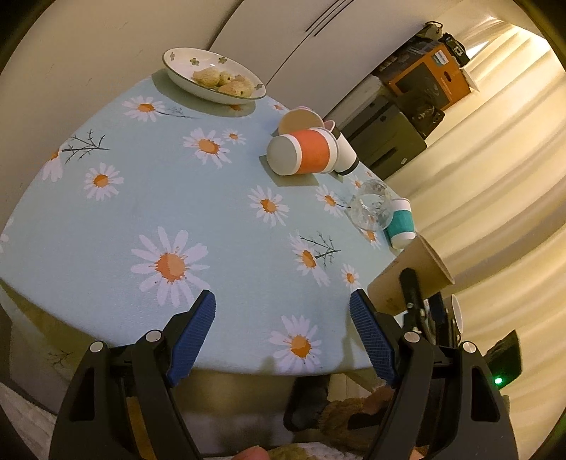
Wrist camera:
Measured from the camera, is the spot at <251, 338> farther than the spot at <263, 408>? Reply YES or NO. NO.
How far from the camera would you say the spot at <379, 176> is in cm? 131.7
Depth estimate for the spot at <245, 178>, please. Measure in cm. 24.8
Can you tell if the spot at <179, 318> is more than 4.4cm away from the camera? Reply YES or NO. YES.
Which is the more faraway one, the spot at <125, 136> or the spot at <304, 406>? spot at <304, 406>
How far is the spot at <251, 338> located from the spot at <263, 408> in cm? 51.3
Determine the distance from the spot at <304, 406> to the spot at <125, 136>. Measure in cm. 71.2
